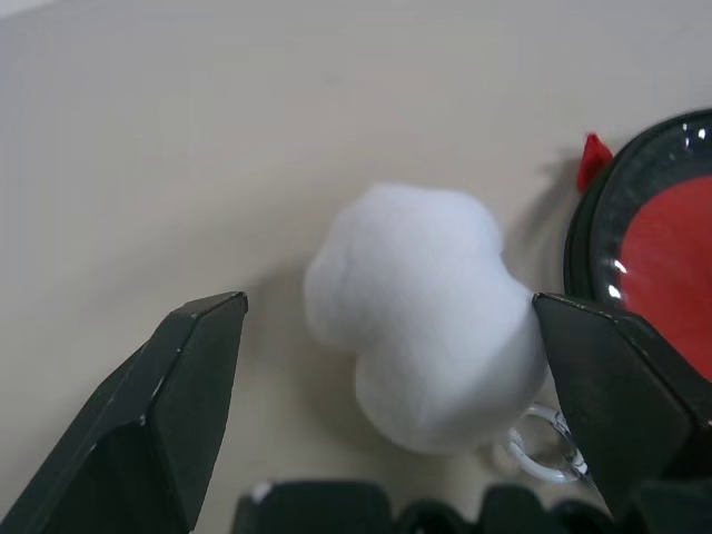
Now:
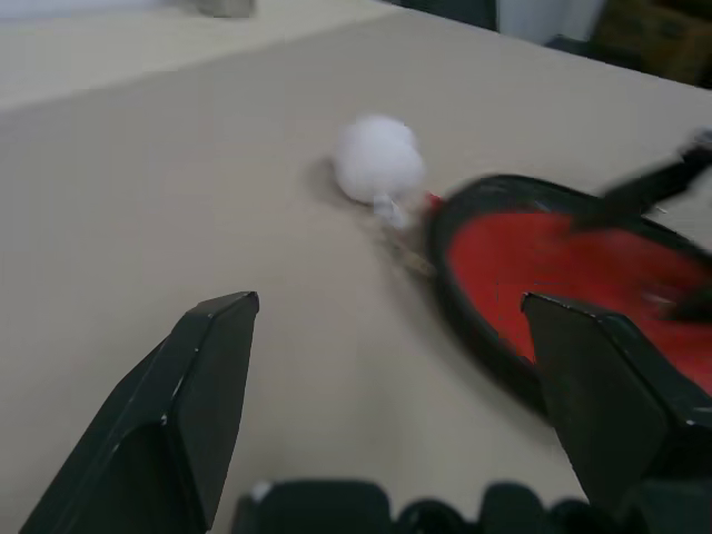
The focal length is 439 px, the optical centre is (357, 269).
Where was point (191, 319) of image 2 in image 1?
on the gripper
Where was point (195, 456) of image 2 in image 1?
on the gripper
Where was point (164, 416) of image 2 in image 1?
on the gripper
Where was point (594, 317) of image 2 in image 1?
on the gripper
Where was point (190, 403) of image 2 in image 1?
on the gripper
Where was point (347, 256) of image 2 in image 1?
hidden
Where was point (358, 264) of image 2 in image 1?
hidden
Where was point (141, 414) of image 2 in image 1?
on the gripper
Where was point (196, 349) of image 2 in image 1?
on the gripper
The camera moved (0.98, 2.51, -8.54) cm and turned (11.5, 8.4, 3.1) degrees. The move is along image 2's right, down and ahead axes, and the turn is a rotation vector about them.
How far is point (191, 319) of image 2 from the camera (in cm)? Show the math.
Match in image 1: it moves with the camera, so can't triangulate
Depth ≈ 7.6 cm
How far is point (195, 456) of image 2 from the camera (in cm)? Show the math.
Match in image 1: it moves with the camera, so can't triangulate
Depth ≈ 6.4 cm
